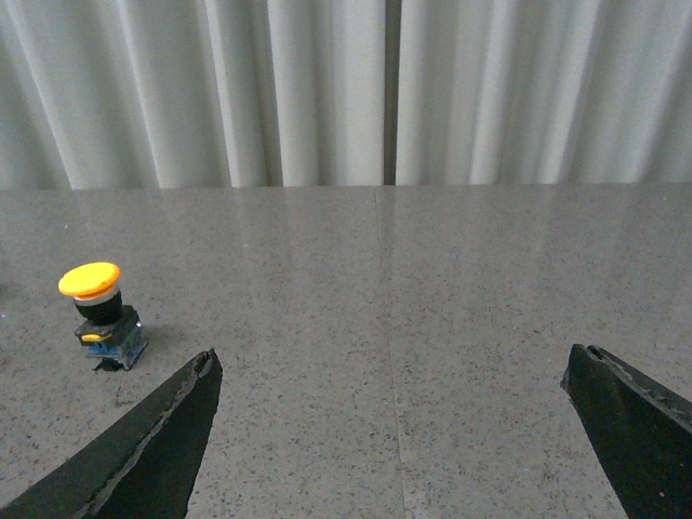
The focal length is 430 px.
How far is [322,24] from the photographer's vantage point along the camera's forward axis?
590 mm

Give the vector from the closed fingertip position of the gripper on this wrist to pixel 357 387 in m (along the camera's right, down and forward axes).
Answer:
(0.000, 0.066, 0.209)

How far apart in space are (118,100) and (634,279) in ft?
2.38

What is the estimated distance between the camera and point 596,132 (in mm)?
654

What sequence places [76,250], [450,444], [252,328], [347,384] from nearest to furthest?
1. [450,444]
2. [347,384]
3. [252,328]
4. [76,250]

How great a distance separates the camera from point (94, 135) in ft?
2.16

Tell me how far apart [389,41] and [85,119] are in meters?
0.46

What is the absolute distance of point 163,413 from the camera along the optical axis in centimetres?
7.5

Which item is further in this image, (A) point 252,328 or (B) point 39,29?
(B) point 39,29

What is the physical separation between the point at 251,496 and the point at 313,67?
558 millimetres

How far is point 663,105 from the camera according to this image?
610mm

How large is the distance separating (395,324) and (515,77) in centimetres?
44.1

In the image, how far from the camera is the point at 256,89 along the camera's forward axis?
0.64 m

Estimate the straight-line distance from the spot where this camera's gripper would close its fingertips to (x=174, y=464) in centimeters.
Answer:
4.7

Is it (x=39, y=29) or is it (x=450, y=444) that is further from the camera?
(x=39, y=29)

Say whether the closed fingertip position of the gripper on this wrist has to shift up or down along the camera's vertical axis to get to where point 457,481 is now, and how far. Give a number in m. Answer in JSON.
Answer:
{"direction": "down", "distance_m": 0.103}

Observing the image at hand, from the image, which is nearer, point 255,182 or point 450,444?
point 450,444

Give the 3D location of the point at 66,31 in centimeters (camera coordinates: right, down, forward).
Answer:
(-38.4, -31.9, 58.5)

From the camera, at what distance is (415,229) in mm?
527

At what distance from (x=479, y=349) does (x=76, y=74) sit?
2.157ft

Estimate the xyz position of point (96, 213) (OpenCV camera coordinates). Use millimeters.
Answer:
(-342, -70, 585)

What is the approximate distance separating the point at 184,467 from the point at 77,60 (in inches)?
27.98

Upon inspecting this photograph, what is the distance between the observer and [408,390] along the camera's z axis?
0.31m

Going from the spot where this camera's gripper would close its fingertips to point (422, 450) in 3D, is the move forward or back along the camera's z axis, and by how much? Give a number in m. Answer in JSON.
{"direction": "forward", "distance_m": 0.164}

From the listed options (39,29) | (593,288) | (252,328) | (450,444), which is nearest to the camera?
(450,444)

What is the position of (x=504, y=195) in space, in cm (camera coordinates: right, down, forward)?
(22.8, -10.0, 62.0)

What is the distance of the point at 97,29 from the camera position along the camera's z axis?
60.0 cm
